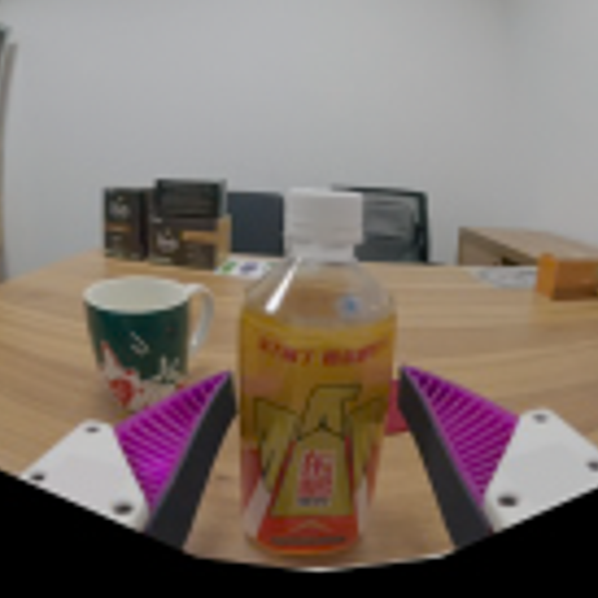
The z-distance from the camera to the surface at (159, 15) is one hundred fifty-three centimetres.
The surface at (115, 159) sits one hundred seventy-nine centimetres from the camera.
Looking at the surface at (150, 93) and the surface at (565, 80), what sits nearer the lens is the surface at (565, 80).
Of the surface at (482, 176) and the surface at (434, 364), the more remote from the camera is the surface at (482, 176).
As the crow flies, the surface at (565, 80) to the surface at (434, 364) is one hundred sixty-four centimetres.
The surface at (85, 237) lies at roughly one hundred ninety-two centimetres from the camera.
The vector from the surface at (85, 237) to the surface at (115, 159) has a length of forty-nine centimetres.
